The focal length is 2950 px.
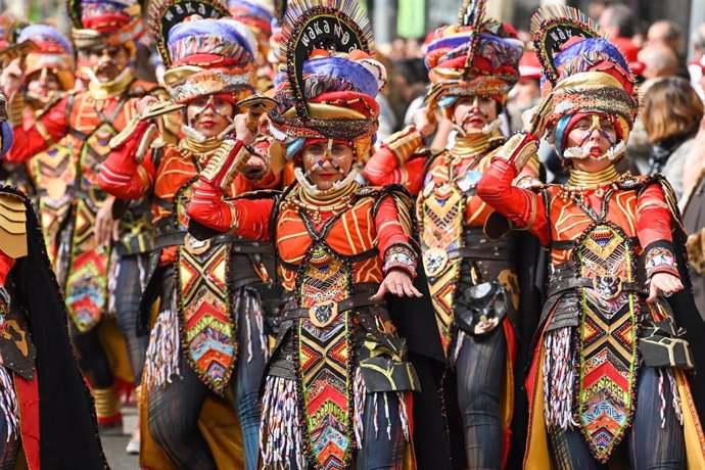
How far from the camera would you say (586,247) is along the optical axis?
12062mm

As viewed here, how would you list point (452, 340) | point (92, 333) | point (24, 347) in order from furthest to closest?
point (92, 333) > point (452, 340) > point (24, 347)

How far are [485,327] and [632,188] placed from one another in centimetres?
158

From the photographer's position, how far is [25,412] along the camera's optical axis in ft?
36.6

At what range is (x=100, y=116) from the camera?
54.1 ft

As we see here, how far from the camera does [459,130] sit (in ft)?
46.6

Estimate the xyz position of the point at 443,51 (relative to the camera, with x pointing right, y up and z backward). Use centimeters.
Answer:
(45, 89, -1437)

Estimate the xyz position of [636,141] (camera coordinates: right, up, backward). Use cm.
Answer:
(165, 54, -1719)

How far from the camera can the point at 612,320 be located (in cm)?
1189

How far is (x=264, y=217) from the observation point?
11937 mm

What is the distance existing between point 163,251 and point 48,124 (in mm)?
2792

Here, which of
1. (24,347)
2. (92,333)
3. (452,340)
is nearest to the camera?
(24,347)

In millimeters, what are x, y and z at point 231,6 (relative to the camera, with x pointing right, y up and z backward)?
(-744, 1402, -18125)

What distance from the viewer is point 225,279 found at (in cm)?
1345

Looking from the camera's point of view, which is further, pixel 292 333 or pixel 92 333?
pixel 92 333

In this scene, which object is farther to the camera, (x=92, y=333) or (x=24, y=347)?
(x=92, y=333)

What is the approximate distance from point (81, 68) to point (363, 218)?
6.17 meters

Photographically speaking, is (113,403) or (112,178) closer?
(112,178)

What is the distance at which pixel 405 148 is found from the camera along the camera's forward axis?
14320mm

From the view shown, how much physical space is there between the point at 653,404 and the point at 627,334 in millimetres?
353

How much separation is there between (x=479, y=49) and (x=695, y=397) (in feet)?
9.40

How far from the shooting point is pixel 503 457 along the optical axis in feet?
44.7

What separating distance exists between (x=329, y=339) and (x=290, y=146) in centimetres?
90
